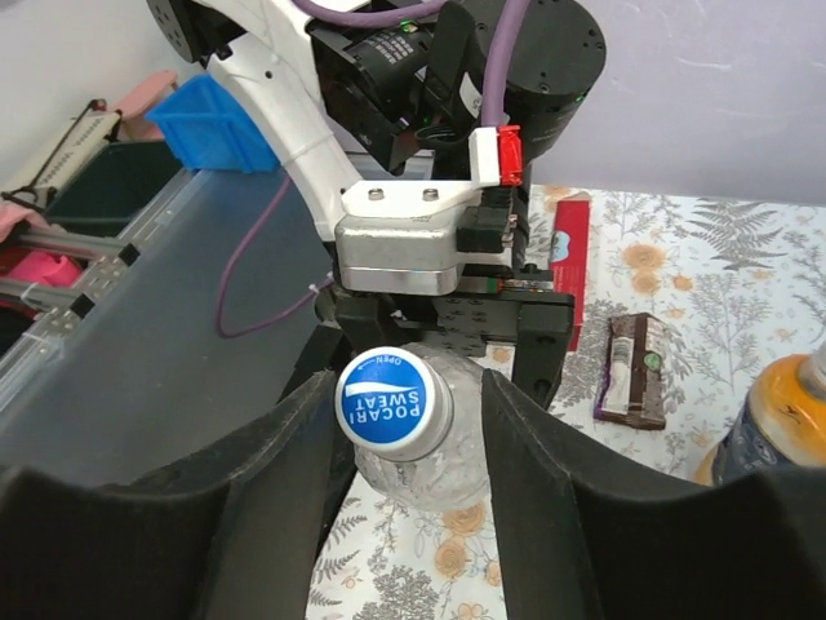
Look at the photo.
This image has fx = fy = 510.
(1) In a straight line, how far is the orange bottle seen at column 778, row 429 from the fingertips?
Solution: About 25.9 centimetres.
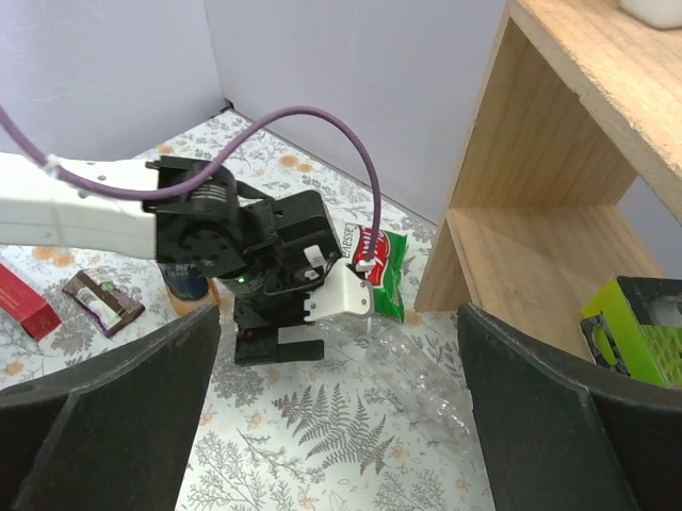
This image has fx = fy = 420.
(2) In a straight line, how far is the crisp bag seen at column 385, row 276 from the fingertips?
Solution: About 44.4 centimetres.
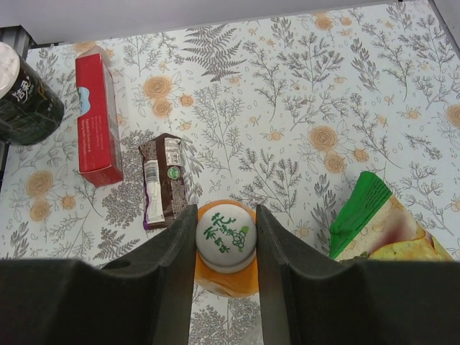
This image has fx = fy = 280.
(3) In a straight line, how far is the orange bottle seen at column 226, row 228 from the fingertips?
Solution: About 1.8 centimetres.
